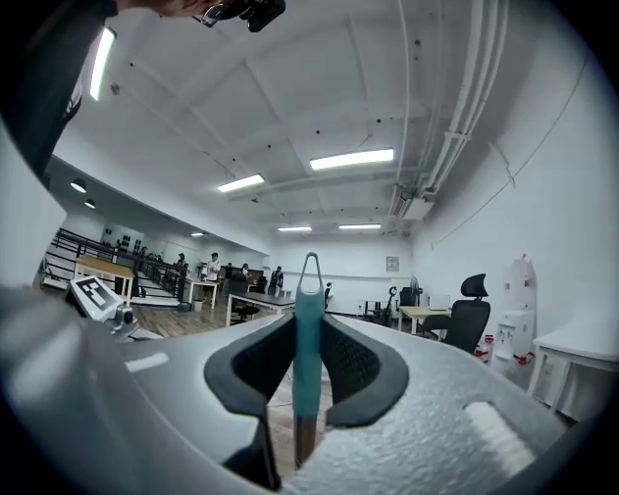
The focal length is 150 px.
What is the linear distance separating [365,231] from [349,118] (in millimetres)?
3971

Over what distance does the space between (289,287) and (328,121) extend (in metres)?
5.463

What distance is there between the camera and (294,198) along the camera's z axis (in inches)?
163.87

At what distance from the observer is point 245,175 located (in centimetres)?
343.1

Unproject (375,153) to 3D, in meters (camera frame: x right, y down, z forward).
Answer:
(0.862, -1.229, 1.650)

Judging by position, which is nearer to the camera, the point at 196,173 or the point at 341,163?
the point at 341,163

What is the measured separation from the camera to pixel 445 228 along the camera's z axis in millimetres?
2327

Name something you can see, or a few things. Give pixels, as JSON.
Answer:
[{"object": "teal grip", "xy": [309, 336]}]

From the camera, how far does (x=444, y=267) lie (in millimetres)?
2361

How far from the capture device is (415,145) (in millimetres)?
1972

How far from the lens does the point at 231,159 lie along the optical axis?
2866mm

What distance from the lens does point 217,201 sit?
397.4 centimetres

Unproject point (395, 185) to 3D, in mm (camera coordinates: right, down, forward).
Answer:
(1524, -1084, 2285)

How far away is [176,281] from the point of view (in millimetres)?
3654

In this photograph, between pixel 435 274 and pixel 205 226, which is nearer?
pixel 435 274

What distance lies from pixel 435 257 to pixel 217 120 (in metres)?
5.285

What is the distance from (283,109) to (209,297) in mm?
5374

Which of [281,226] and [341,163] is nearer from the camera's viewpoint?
[341,163]
